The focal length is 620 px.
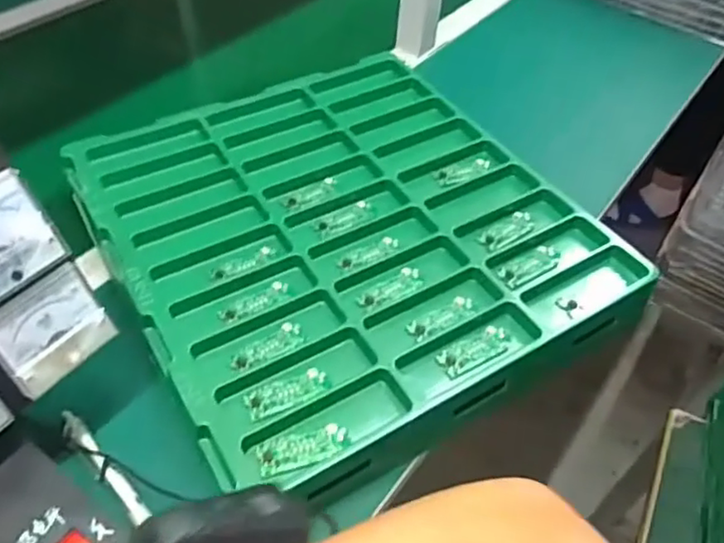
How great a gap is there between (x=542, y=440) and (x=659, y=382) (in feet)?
1.510

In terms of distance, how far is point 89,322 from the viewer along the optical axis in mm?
385

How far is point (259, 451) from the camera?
39.3cm

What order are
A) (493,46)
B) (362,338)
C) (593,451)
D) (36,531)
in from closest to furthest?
(36,531), (362,338), (493,46), (593,451)

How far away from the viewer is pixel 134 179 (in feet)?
1.795

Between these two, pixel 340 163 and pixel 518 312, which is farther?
pixel 340 163

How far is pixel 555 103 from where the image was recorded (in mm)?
1061

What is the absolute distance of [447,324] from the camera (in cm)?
46.7

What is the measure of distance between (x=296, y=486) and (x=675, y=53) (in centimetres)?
91.3

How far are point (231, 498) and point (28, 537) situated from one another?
17.3cm

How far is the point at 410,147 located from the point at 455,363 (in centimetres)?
24.7

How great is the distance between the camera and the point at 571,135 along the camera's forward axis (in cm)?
107.7

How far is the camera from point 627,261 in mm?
513

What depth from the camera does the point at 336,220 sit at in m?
0.538

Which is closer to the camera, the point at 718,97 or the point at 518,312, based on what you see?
the point at 518,312

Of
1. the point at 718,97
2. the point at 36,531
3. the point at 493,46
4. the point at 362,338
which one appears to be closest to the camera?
the point at 36,531

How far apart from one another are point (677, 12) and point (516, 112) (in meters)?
0.274

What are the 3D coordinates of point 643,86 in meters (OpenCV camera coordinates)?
(0.458, -0.302, 1.005)

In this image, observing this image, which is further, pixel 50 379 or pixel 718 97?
pixel 718 97

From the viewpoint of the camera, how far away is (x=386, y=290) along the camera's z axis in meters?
0.488

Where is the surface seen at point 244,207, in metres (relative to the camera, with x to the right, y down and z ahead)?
(-0.103, -0.056, 0.542)

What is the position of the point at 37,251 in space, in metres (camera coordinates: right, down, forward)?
(-0.184, -0.011, 0.349)

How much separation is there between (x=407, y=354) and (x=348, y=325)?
4.7cm
